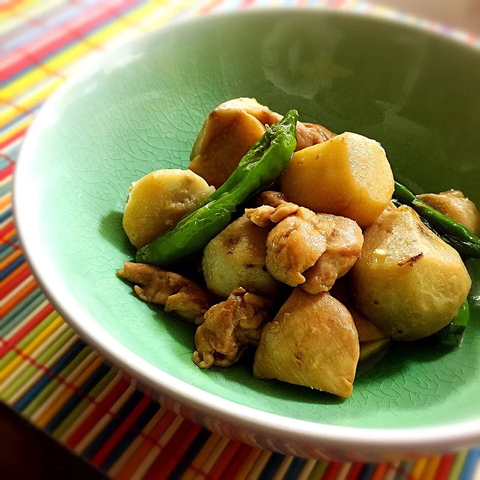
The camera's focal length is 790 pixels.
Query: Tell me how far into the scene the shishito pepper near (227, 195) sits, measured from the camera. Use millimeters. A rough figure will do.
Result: Around 284 millimetres
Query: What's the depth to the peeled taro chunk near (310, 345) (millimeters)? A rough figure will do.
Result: Around 257 millimetres
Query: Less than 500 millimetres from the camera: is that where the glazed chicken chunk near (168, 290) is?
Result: Yes
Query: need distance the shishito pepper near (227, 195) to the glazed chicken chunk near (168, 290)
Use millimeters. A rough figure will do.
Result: Around 40 millimetres
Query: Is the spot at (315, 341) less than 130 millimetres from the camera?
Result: No
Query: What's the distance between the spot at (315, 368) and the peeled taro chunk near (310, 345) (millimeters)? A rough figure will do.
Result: Around 8 millimetres
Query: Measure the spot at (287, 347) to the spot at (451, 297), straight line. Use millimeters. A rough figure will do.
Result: Around 63 millimetres
